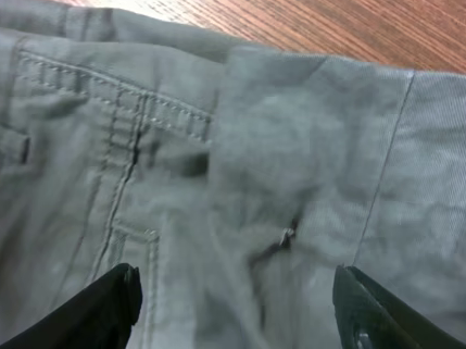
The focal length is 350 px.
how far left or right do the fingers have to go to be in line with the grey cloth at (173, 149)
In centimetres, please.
3 left

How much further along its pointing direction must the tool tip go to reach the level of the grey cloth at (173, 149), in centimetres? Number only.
7

